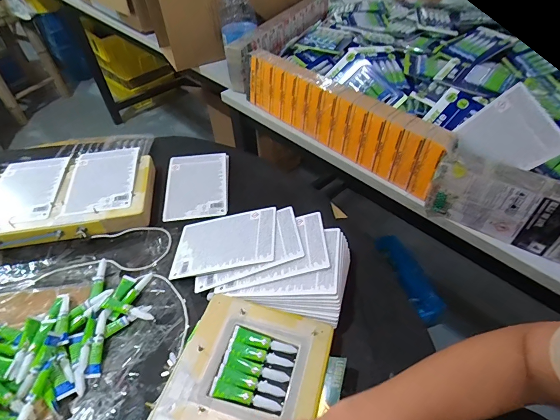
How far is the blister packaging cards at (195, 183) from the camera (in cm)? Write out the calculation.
Opposite edges: (195, 155), (195, 219)
Real size ~ 12.5 cm
Size in the image = 219 - 155 = 64 px
Focal length ~ 340 px
Depth = focal length * real size / size in the image = 340 * 12.5 / 64 = 66.4 cm
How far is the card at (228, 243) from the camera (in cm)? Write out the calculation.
Opposite edges: (169, 278), (275, 208)
Real size ~ 20.4 cm
Size in the image = sqrt((275 - 169)**2 + (278 - 208)**2) = 127 px
Depth = focal length * real size / size in the image = 340 * 20.4 / 127 = 54.6 cm
